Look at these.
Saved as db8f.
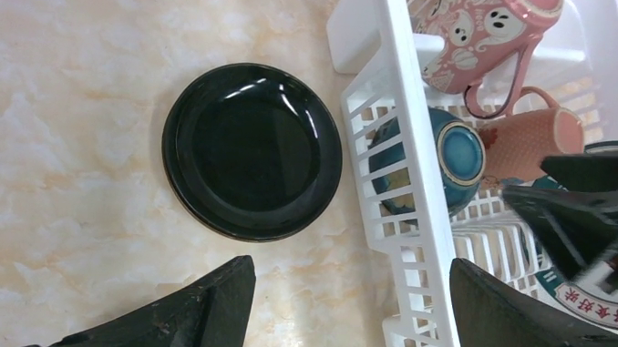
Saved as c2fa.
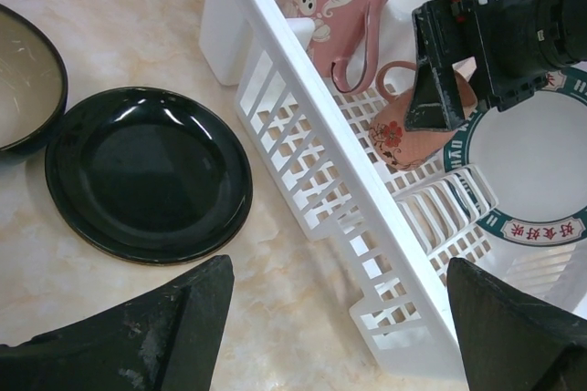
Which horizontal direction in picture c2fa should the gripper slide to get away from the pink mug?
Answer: left
